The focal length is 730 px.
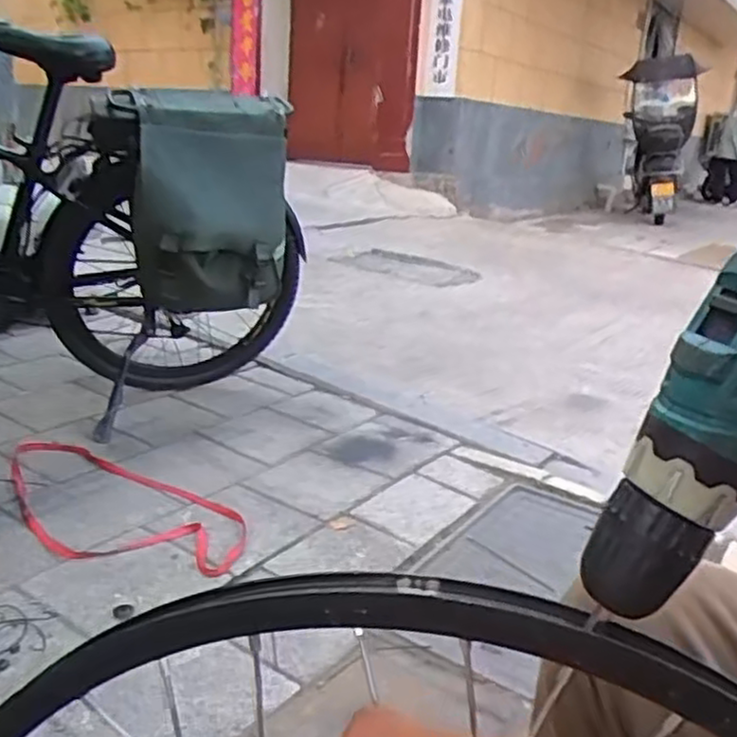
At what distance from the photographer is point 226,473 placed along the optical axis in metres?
1.541

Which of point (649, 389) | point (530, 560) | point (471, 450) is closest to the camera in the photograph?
point (530, 560)

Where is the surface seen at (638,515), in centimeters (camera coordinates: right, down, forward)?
(10.4, 5.7, 28.4)

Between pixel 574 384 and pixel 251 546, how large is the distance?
1.459 metres

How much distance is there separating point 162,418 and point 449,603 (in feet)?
5.093

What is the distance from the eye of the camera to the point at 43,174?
1500 millimetres

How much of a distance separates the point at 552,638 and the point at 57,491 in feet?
4.165

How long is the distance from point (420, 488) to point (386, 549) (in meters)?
0.244

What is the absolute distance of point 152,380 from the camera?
6.107 feet

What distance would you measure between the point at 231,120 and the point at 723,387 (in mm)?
1453

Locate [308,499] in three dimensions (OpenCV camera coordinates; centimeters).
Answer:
(-12.1, 26.4, 147.5)

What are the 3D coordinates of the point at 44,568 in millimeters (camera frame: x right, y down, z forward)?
(-518, 321, 1175)

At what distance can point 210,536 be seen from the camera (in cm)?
130.4

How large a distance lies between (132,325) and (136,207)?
0.376m

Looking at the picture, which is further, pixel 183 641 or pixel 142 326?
pixel 142 326

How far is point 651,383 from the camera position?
2.584 metres

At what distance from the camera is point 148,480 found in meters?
1.487

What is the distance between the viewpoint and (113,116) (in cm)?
144.2

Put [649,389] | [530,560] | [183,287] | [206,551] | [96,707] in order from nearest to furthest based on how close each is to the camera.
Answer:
1. [96,707]
2. [206,551]
3. [530,560]
4. [183,287]
5. [649,389]

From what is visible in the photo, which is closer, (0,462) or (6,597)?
(6,597)

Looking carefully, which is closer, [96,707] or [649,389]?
[96,707]

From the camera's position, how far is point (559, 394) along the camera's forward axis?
2.297m

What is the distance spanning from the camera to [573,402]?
2233 mm
